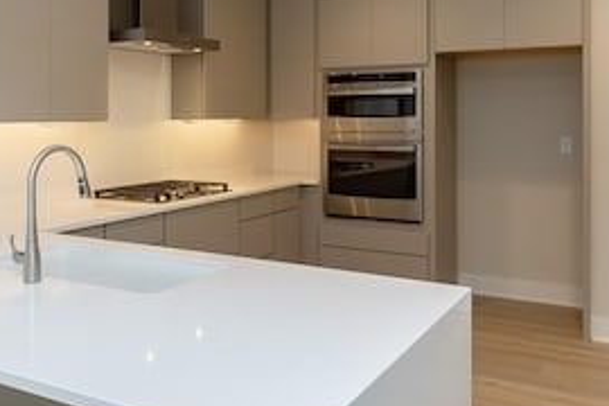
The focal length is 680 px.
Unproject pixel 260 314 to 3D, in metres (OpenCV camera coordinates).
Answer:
(-0.10, 0.25, 1.58)

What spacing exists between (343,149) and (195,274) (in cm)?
271

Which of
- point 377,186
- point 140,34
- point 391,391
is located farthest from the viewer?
point 377,186

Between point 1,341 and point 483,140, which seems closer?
point 1,341

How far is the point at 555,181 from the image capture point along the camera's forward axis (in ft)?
15.9

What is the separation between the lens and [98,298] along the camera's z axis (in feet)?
5.57

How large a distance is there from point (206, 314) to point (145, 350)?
250mm

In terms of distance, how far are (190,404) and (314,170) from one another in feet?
13.8

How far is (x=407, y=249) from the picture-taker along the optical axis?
453cm

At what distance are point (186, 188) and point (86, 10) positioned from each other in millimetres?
1221

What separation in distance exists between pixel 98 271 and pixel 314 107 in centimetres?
273

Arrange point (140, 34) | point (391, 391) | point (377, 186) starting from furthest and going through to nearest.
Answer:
point (377, 186) → point (140, 34) → point (391, 391)

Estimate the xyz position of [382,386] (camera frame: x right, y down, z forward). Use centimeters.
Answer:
(14, 33, 128)

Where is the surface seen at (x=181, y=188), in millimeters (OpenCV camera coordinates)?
(-747, -95, 4054)

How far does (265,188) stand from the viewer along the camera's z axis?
4371mm

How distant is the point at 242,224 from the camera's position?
418 centimetres

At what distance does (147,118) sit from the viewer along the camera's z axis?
4313 millimetres

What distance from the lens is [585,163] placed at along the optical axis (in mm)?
4105

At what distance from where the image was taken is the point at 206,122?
15.8 feet

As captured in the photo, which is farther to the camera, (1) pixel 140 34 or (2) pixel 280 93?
(2) pixel 280 93

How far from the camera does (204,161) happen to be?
481 centimetres

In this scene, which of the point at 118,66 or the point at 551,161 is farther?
the point at 551,161

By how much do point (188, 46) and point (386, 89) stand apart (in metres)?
1.38
